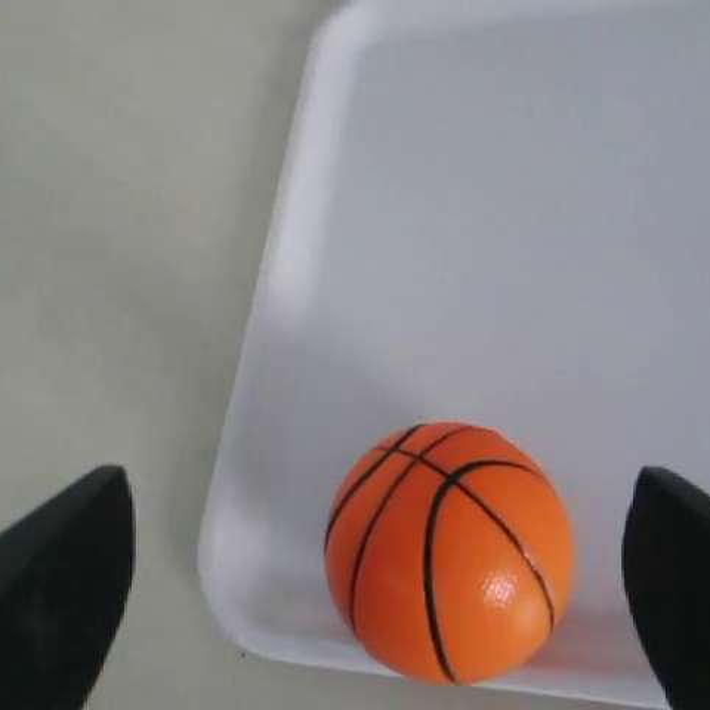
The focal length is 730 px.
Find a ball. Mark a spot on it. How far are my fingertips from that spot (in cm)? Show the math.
Where the fingertips would meet: at (383, 518), depth ≈ 12.0 cm
Ball: at (448, 552), depth ≈ 14.5 cm
Ahead = object depth - fingertip depth = 14.5 - 12.0 = 2.5 cm
Right of the fingertips ≈ 1.3 cm
Down from the fingertips ≈ 1.3 cm
Total distance = sqrt(ahead^2 + right^2 + down^2) = sqrt(2.5^2 + 1.3^2 + 1.3^2) = 3.1 cm
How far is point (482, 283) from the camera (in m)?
0.249
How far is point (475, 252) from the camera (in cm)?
25.6
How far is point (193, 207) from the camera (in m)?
0.299
